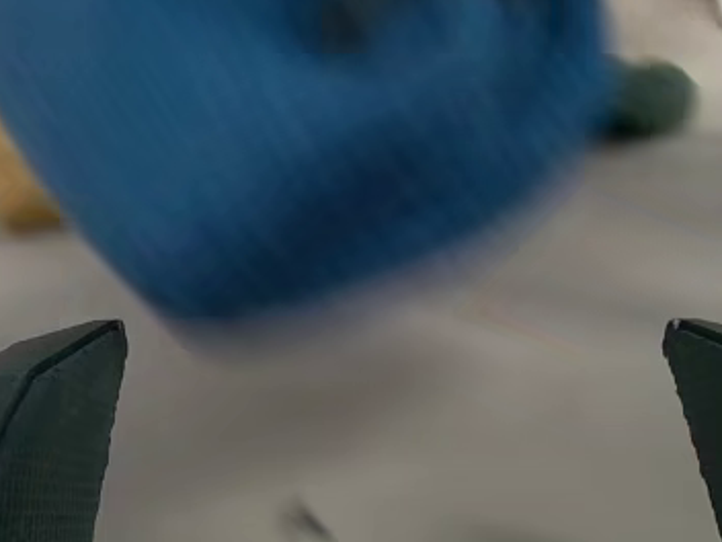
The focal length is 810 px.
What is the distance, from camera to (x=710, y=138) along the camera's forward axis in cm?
25.6

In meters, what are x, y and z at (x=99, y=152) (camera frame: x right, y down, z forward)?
(-0.038, -0.017, 0.117)

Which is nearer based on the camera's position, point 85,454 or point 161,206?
point 85,454

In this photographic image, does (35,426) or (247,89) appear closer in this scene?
(35,426)

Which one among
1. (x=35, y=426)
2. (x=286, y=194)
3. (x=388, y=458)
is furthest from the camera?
(x=388, y=458)

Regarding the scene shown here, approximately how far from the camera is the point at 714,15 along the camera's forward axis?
1.303 feet

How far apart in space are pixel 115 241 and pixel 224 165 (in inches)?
0.79

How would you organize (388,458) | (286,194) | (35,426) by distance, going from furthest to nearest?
(388,458) > (286,194) > (35,426)

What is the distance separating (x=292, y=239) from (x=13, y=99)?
5.3 centimetres

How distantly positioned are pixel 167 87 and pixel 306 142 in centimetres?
2.4

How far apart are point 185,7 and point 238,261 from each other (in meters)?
0.041

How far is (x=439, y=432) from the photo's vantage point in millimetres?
140

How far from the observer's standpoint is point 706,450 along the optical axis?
0.094 m

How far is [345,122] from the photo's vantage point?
0.108m

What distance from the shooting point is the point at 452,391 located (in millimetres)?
150

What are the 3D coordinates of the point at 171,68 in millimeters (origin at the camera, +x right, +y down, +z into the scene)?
(-28, -29, 116)

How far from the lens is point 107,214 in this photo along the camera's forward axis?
4.52 inches

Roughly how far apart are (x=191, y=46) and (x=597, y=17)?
62 millimetres

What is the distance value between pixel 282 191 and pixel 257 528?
0.052m

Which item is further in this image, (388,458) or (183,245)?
(388,458)

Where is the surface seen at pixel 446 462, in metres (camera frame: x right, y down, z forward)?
(0.014, 0.032, 0.133)

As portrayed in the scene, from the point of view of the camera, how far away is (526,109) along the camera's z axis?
0.118 m

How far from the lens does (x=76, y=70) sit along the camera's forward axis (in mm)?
119
